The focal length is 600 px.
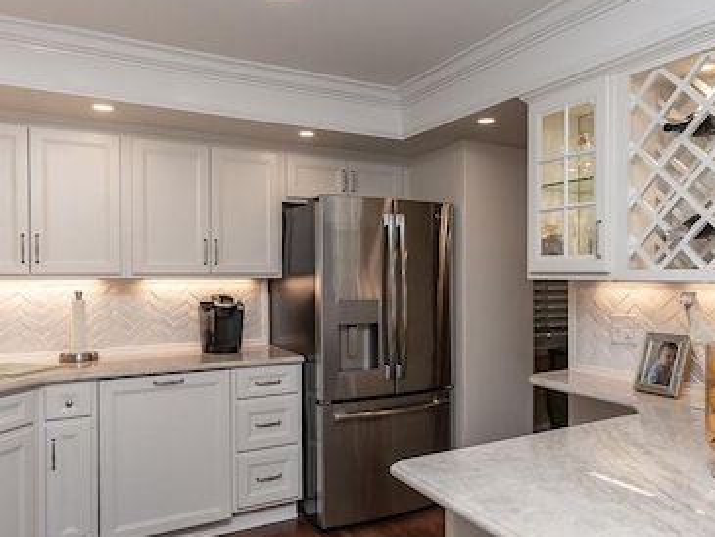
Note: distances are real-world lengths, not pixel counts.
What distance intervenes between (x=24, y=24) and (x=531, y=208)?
7.77 feet

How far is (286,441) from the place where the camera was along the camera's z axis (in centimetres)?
345

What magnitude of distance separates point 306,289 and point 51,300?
55.6 inches

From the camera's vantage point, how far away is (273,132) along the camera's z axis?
362cm

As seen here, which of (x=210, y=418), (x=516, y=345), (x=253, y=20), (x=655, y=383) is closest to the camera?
(x=655, y=383)

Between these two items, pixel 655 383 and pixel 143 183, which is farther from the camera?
pixel 143 183

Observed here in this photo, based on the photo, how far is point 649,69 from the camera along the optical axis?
219cm

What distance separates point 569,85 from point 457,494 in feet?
6.23

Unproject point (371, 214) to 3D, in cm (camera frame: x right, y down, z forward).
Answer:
(9, -30, 347)

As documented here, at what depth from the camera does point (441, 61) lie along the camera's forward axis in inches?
124

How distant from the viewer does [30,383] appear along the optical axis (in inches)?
111

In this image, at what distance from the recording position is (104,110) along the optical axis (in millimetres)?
3215

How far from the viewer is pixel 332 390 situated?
3352 millimetres

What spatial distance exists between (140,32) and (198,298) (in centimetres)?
158

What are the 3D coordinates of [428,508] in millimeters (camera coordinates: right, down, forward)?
(445, 1498, 3593)

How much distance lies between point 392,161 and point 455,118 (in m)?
1.05

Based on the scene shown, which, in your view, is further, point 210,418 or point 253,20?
point 210,418

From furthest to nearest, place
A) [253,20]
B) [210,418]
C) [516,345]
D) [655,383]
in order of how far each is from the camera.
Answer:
[516,345] > [210,418] > [253,20] > [655,383]

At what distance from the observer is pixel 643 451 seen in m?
1.56

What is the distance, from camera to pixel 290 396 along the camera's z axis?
346 centimetres

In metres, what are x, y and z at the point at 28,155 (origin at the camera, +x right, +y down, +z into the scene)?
(-1.68, -0.57, 3.29)

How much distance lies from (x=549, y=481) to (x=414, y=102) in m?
2.68
